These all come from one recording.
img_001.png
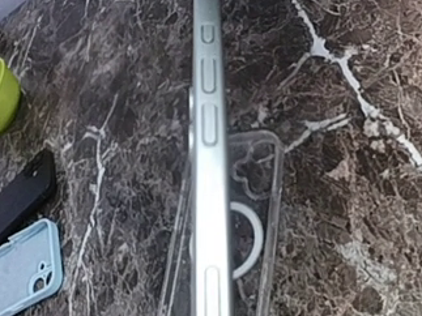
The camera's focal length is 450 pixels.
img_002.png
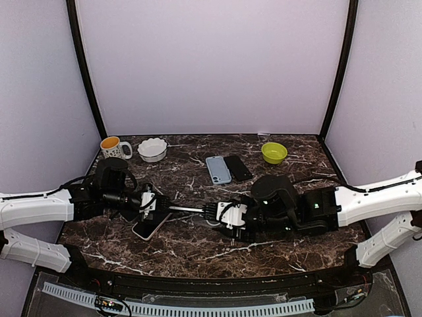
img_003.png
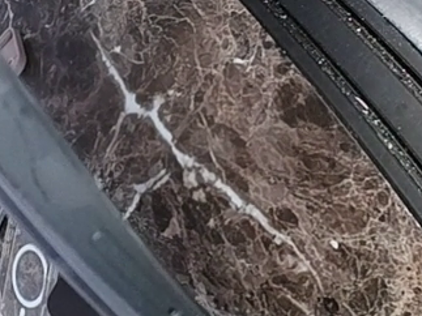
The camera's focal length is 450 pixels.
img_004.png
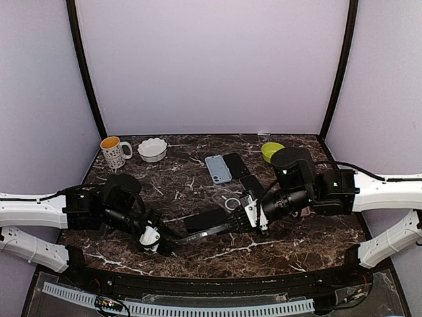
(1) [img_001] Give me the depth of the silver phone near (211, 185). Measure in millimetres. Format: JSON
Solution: {"answer_mm": 89}
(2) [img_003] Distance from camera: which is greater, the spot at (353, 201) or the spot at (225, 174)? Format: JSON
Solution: {"answer": "spot at (225, 174)"}
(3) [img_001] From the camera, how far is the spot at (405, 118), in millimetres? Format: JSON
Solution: {"answer_mm": 265}
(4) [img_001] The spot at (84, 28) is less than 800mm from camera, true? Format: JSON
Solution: {"answer": true}
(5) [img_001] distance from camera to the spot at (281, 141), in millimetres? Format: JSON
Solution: {"answer_mm": 309}
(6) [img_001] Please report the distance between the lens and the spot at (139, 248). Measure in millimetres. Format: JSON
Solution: {"answer_mm": 336}
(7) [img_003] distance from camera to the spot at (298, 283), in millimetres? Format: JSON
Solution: {"answer_mm": 235}
